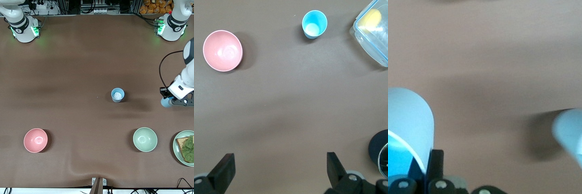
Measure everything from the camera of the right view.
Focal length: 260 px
Relative to the spot at pixel <394, 95>, how far back does the spot at pixel <478, 67> sit (m)? Format: JSON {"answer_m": 0.203}
The spot at pixel <574, 190> — depth (m)? Format: JSON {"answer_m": 0.455}
Of the spot at pixel <434, 55> and the spot at pixel <416, 126>, which lies nearer to the camera? Format: JSON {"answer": "spot at pixel <416, 126>"}
camera to the spot at pixel <510, 143> distance pls
In m, please. Format: JSON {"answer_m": 0.410}
Looking at this photo, what's the depth of the spot at pixel <440, 162> (m)? Format: JSON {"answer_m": 0.145}
